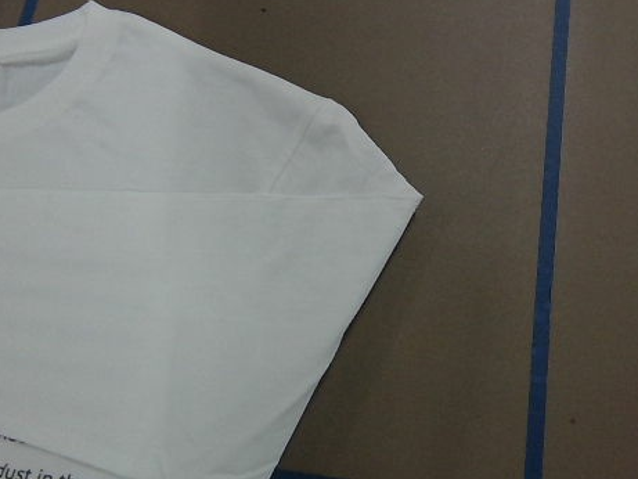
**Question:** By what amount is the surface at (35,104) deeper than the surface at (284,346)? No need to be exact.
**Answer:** Approx. 7cm

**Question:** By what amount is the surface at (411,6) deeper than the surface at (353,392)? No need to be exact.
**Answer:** Approx. 7cm

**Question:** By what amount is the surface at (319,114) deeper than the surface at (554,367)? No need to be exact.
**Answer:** Approx. 6cm

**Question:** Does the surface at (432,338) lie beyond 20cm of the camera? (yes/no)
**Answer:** Yes

